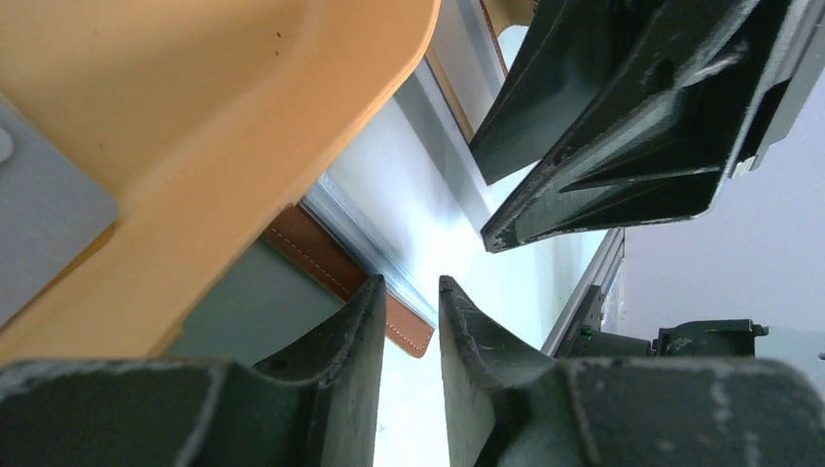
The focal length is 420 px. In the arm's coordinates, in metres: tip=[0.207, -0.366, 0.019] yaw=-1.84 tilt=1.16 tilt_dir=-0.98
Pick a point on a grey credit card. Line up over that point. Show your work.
Grey credit card: at (58, 208)
Spot straight below the gripper: (396, 282)
Error right in the image ~ -0.097 m
Error up in the image ~ 0.030 m
Image right, in the arm's axes = (cos(yaw), sin(yaw)) = (cos(-1.84), sin(-1.84)) = (-0.266, -0.964)
Image up, in the arm's axes = (-sin(yaw), cos(yaw)) = (0.964, -0.266)
Move = error right * image right + error up * image up = -0.097 * (-0.266, -0.964) + 0.030 * (0.964, -0.266) = (0.055, 0.086) m
Goal = tip + move = (0.207, -0.366) + (0.055, 0.086) = (0.262, -0.280) m
Length of the move = sqrt(0.055**2 + 0.086**2) = 0.102 m
Lined up before moving (within 0.02 m)? 0.102 >= 0.02, so no
